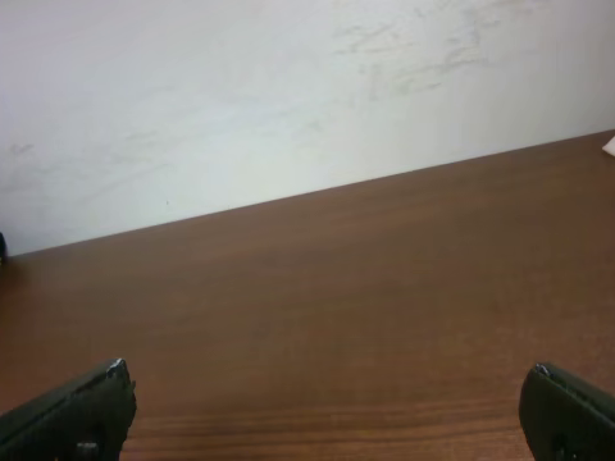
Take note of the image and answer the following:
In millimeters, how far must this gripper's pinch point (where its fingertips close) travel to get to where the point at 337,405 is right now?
226

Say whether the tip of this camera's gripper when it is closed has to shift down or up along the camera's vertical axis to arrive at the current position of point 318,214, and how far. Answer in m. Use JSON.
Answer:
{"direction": "up", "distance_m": 0.056}

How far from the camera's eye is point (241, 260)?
1.716 ft

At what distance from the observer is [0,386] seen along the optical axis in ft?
1.44

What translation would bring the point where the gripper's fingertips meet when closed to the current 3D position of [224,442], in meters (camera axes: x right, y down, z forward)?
(-0.063, 0.118, 0.206)

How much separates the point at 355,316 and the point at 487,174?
0.975ft

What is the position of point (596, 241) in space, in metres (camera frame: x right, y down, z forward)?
(0.267, 0.010, 0.368)

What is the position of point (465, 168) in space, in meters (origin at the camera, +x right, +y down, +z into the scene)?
(0.222, -0.087, 0.573)

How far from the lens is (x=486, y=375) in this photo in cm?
28.4

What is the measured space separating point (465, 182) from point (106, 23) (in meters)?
0.52

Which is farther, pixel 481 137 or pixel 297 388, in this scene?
pixel 481 137

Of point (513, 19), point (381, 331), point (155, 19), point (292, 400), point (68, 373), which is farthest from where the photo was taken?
point (155, 19)

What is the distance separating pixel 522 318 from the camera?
12.51 inches

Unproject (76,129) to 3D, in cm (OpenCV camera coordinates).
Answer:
(-34.7, -15.1, 63.7)

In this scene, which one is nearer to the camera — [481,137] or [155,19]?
[155,19]

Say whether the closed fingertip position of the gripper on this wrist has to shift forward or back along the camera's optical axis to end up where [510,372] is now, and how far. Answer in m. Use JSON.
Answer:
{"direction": "forward", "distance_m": 0.186}

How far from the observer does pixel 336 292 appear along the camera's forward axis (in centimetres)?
41.4

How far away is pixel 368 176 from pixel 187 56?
0.994 feet

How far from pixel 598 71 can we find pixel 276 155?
45.2cm

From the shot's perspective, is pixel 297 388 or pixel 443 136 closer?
pixel 297 388

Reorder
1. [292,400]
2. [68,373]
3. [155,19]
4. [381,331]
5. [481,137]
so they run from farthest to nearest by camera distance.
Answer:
1. [481,137]
2. [155,19]
3. [68,373]
4. [381,331]
5. [292,400]

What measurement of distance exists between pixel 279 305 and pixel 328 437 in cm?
16.1

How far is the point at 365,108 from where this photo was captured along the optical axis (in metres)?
0.58

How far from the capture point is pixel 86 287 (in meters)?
0.58

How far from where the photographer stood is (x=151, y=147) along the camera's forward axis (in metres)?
0.64

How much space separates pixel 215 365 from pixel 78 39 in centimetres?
48.4

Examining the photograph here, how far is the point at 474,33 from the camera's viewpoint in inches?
20.32
